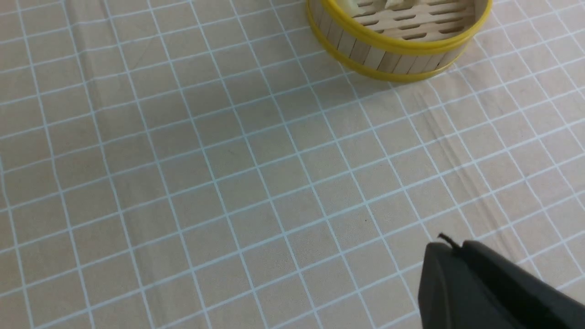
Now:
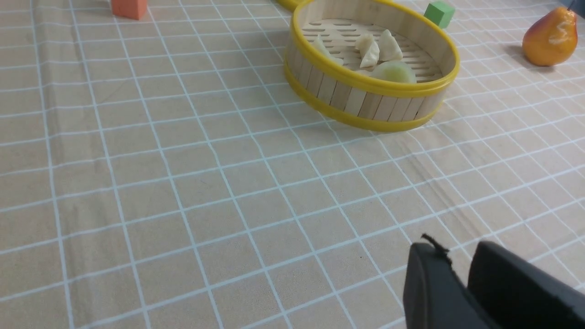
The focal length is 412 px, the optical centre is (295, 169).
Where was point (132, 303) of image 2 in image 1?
[182, 265]
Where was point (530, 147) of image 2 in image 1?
[554, 91]
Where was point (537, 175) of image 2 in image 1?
[551, 125]
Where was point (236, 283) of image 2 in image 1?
[261, 246]
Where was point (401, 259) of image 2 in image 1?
[401, 221]
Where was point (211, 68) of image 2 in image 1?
[233, 14]
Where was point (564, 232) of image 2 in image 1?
[561, 187]
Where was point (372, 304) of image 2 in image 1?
[371, 262]
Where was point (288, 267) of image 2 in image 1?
[303, 231]
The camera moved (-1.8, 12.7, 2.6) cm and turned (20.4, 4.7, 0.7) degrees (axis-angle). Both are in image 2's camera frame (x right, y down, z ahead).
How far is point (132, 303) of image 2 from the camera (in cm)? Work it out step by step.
Match in image 1: (182, 265)
Lens distortion: small
With the camera's turn undone = (182, 265) rotated by (-20.4, -4.7, -0.7) degrees = (124, 450)
Parallax in y = 450 - 303 = 147 px
Pixels from centre = 450 - 169 = 281 px
Depth = (focal length * move down - pixels from centre * move ahead) / parallax = (412 * 12.7 - 281 * 2.6) / 147 = (5232.4 - 730.6) / 147 = 4501.8 / 147 = 30.6 cm
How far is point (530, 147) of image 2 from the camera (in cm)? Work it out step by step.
Match in image 1: (554, 91)
Lens distortion: small
With the camera's turn undone = (554, 91) rotated by (-20.4, -4.7, -0.7) degrees = (508, 237)
Parallax in y = 237 - 147 = 90 px
Pixels from centre = 237 - 169 = 68 px
Depth = (focal length * move down - pixels from centre * move ahead) / parallax = (412 * 12.7 - 68 * 2.6) / 90 = (5232.4 - 176.8) / 90 = 5055.6 / 90 = 56.2 cm
